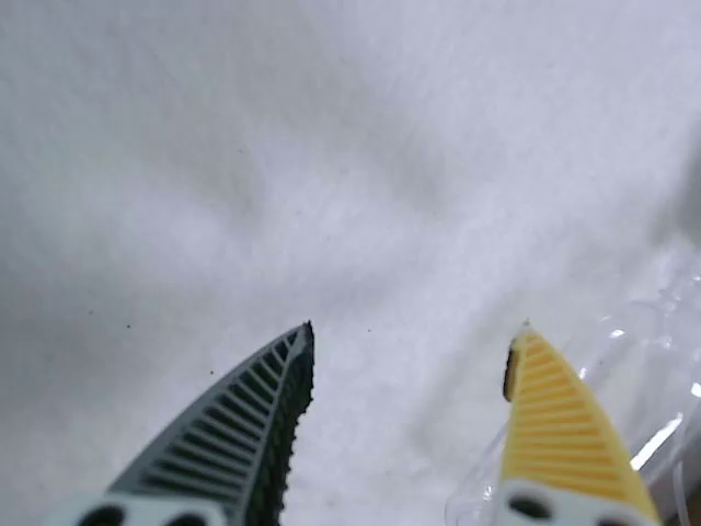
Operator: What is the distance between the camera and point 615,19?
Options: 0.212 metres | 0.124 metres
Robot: 0.124 metres
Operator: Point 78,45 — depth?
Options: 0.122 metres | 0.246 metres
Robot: 0.122 metres
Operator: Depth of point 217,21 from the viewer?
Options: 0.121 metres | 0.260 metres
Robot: 0.121 metres
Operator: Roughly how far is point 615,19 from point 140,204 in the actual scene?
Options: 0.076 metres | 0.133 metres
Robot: 0.133 metres
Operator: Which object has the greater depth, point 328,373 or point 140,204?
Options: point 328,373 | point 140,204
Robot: point 328,373
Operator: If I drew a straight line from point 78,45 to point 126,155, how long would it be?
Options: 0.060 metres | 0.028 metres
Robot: 0.028 metres
